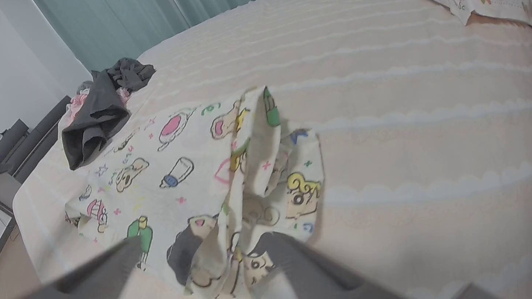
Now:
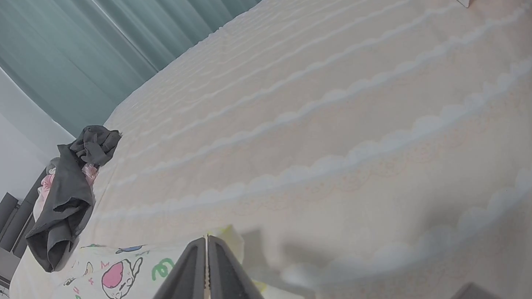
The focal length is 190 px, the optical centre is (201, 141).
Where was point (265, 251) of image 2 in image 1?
[288, 115]
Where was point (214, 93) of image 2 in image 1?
[254, 42]
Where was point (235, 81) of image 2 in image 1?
[273, 36]
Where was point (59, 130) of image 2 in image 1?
[81, 69]
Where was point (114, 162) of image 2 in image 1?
[151, 87]
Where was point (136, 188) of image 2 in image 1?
[180, 97]
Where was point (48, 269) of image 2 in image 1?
[74, 165]
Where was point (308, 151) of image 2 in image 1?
[320, 73]
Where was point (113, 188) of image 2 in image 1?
[152, 102]
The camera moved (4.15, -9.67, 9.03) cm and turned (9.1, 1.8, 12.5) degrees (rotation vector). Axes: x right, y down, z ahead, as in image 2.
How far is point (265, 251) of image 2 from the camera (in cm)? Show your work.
In image 1: (288, 115)
Lens distortion: too large to triangulate
Depth: about 12.2 cm
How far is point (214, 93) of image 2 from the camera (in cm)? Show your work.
In image 1: (254, 42)
Lens distortion: too large to triangulate
Depth: about 36.5 cm
